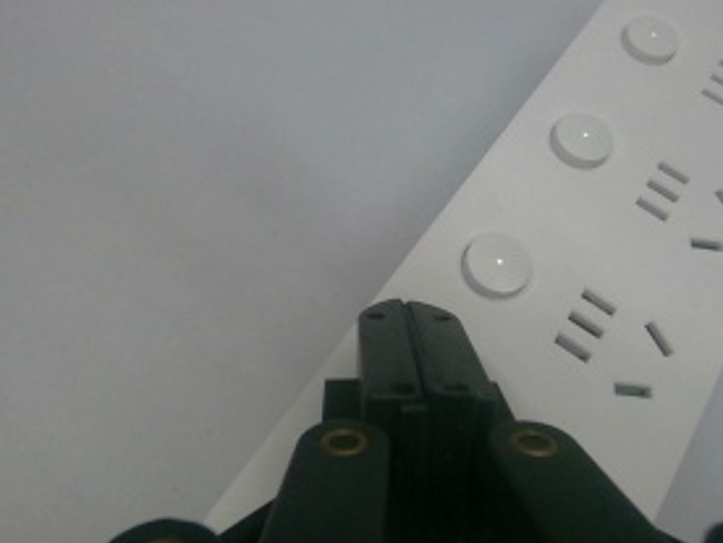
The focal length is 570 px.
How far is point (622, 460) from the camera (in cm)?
11.3
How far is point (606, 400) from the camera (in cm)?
11.7
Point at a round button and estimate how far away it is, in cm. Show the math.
Location: (496, 255)
Endpoints: (464, 264), (530, 264)
Apparent size = 530 - 464 = 66 px
Physical size ≈ 1.5 cm
Depth = focal length × physical size / apparent size = 570 × 1.5 / 66 = 13.0 cm
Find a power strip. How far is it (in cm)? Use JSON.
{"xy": [593, 253], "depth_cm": 13.0}
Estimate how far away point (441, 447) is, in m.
0.074
